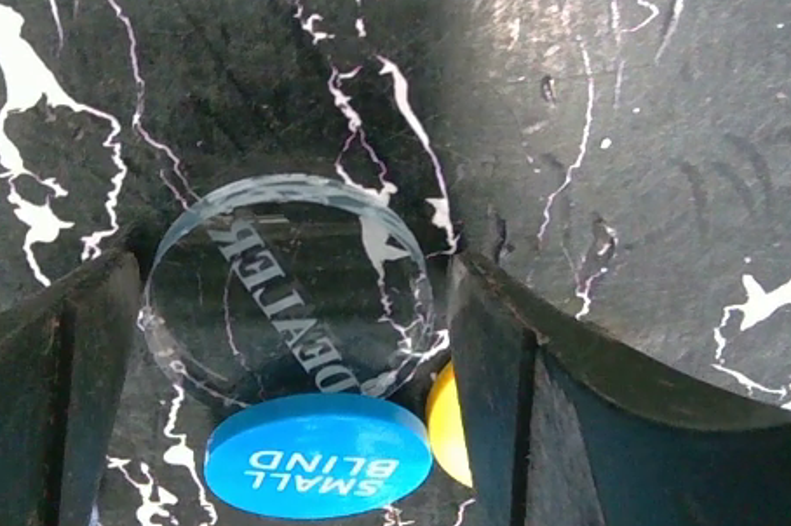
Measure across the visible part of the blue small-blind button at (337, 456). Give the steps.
Real span ~ 4.9 cm
Endpoints: (206, 456), (431, 456)
Apparent span = 431 - 206 = 225 px
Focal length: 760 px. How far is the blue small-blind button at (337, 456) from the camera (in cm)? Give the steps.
Distance = focal length * real span / apparent span = 760 * 4.9 / 225 = 16.6 cm
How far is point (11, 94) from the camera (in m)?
0.133
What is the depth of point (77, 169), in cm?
14.1
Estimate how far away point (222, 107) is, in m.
0.135
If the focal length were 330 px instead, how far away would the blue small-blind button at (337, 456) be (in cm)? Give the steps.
Distance = focal length * real span / apparent span = 330 * 4.9 / 225 = 7.2 cm
